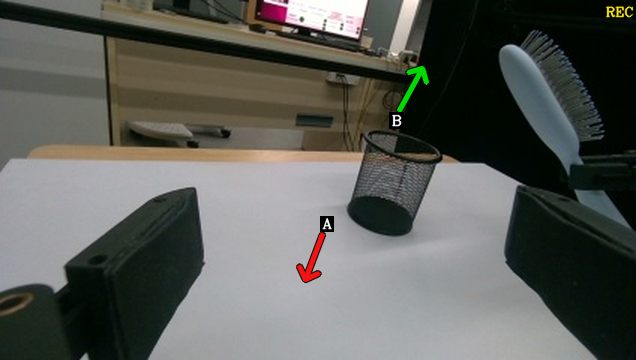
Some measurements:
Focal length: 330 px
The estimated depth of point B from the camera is 1.50m.
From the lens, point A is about 0.28m away.
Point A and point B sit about 1.45m from each other.
